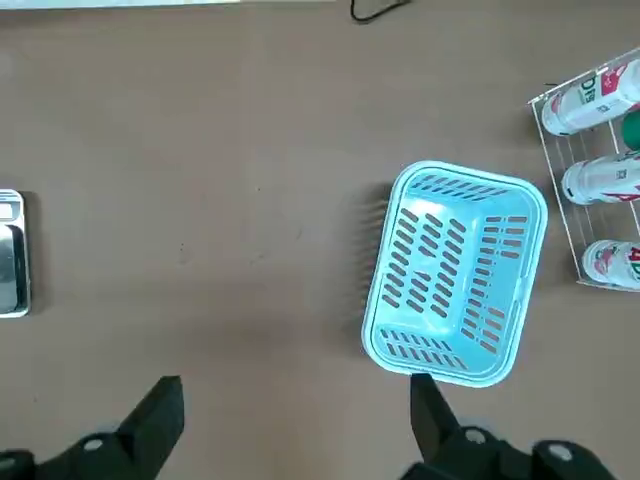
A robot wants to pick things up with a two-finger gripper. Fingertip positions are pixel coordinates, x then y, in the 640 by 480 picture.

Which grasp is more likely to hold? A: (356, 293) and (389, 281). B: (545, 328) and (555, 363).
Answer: A

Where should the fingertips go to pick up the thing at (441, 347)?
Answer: [[368, 258], [391, 262]]

